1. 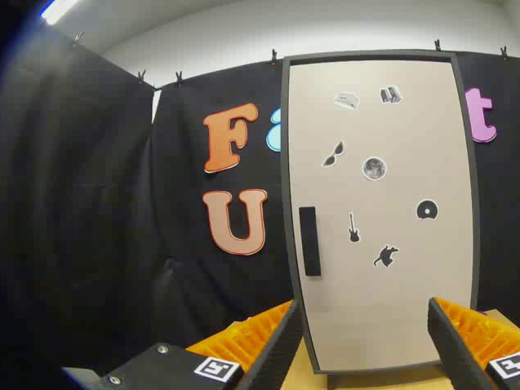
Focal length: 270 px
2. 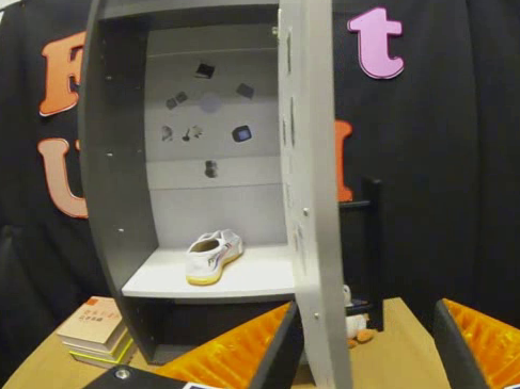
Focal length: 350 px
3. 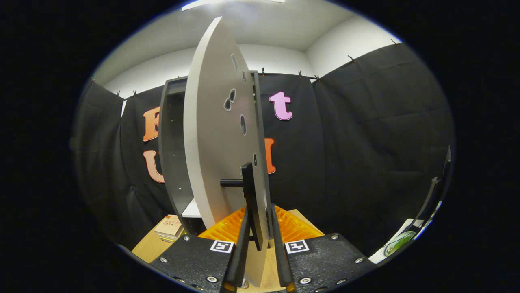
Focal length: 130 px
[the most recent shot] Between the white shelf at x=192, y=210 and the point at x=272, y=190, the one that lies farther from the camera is the point at x=272, y=190.
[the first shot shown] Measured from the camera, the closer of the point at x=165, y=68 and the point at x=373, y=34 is the point at x=373, y=34.
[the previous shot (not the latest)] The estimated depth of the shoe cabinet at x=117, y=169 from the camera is 68.5 centimeters.
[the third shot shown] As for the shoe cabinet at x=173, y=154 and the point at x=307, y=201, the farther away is the point at x=307, y=201.
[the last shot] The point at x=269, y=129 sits 104.2 centimeters from the camera.
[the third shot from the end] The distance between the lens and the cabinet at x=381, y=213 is 43.1 centimeters.
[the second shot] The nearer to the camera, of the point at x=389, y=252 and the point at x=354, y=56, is the point at x=354, y=56.
